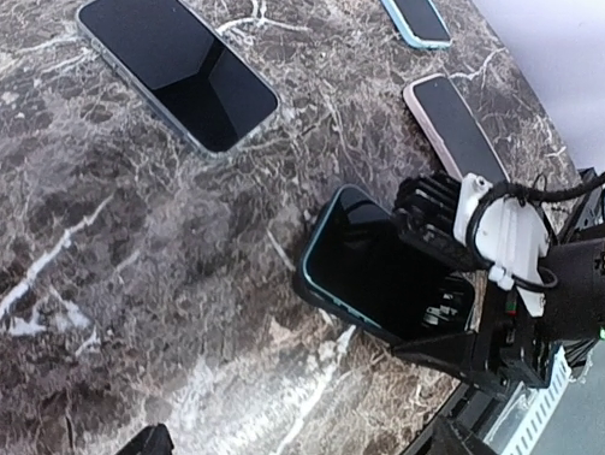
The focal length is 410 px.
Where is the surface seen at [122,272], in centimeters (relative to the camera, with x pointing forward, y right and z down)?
(20.7, -9.7, 2.4)

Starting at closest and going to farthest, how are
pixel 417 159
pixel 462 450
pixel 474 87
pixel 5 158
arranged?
pixel 462 450
pixel 5 158
pixel 417 159
pixel 474 87

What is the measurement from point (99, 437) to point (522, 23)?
71.3 cm

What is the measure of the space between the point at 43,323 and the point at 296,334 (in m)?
0.145

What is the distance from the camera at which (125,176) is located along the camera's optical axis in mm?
222

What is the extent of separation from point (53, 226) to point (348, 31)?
294 mm

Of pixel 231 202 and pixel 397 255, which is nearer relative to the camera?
pixel 231 202

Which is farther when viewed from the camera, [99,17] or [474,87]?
[474,87]

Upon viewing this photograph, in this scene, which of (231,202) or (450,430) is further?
(231,202)

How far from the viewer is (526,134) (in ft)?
1.502

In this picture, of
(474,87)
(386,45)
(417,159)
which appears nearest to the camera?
(417,159)

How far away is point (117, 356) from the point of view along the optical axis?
193 millimetres

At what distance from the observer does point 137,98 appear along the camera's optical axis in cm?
23.7

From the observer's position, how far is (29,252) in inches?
7.27

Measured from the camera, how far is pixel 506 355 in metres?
0.186

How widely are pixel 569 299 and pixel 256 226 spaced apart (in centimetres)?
18.5

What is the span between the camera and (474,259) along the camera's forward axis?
182mm

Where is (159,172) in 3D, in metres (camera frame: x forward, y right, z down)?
(0.232, -0.084, -0.032)

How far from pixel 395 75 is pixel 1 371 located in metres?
0.376

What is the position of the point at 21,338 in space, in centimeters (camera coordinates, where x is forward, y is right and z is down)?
(17.1, -14.3, 5.7)

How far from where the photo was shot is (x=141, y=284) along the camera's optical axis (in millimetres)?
210

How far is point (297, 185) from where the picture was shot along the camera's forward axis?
0.900ft

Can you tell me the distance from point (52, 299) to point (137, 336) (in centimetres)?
5.0
